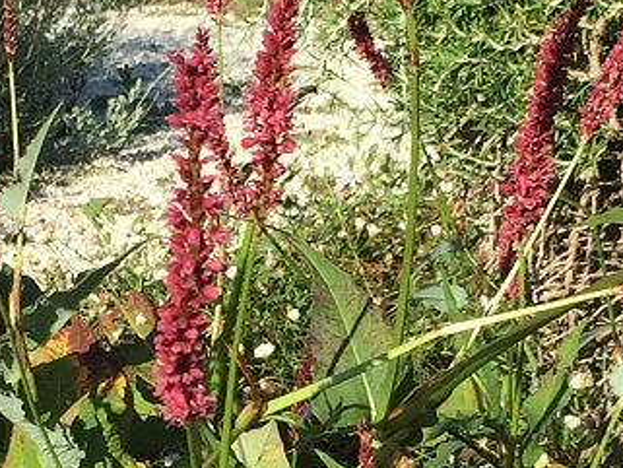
From where the picture was taken, the red flower spike @ column 191, row 239 is about 53.5 cm away.
The photo places the point at column 101, row 371 at a depth of 88.8 cm.
The distance separating the red flower spike @ column 191, row 239 and the thin stalk @ column 408, row 195 is roughly 12.2 cm.
From where the picture was taken, the thin stalk @ column 408, row 195 is about 63.8 cm away.
In this image, the depth of the point at column 183, row 237 is roughly 53.6 cm.
Relative to the camera, the point at column 262, row 441 sits at a depth of 83.8 cm.
The point at column 338, row 329 is at a depth of 81.7 cm.
